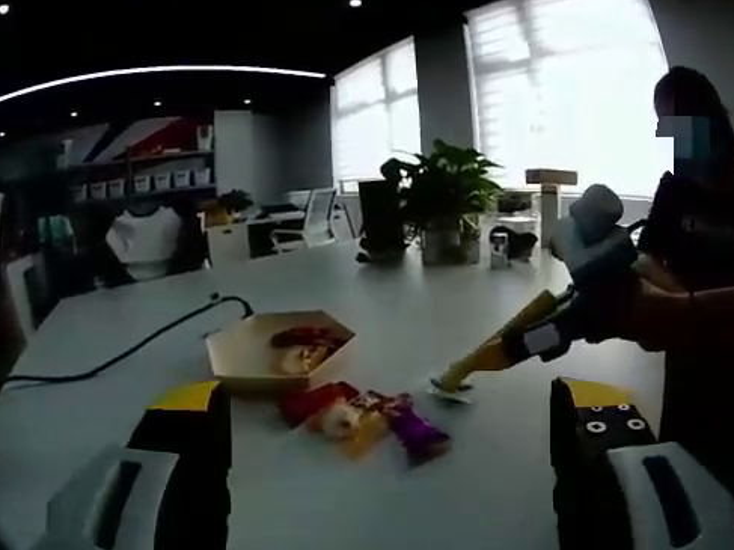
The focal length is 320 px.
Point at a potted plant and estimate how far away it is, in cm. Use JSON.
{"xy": [448, 189], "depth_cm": 88.4}
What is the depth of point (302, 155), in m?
4.667
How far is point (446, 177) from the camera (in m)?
0.882
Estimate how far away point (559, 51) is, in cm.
180.9
